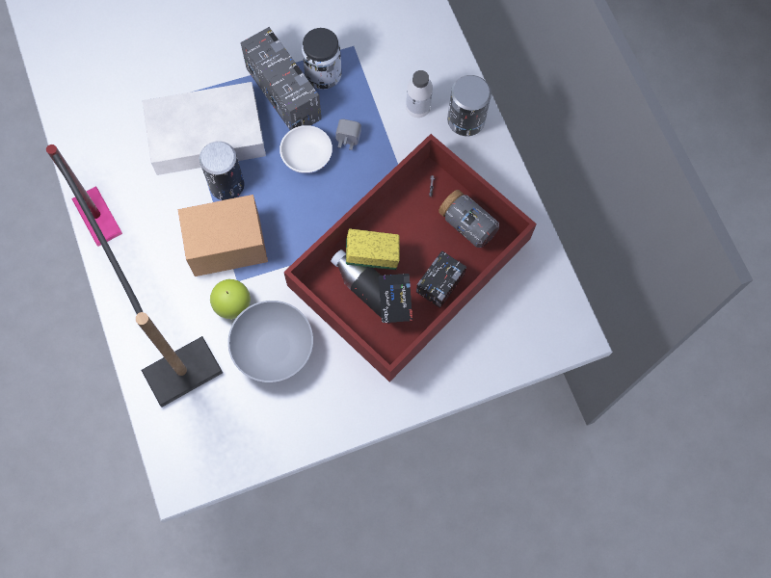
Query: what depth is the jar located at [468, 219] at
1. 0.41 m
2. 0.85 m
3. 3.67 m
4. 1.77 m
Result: 4. 1.77 m
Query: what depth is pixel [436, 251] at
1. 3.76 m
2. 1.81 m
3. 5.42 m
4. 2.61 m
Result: 2. 1.81 m
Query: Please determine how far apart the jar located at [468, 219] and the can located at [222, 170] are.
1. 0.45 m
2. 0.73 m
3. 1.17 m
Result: 1. 0.45 m
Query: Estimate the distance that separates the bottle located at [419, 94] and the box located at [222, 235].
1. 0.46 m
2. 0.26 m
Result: 1. 0.46 m
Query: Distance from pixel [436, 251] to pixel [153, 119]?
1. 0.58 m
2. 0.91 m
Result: 1. 0.58 m
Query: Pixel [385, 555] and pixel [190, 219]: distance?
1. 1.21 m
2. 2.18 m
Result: 1. 1.21 m
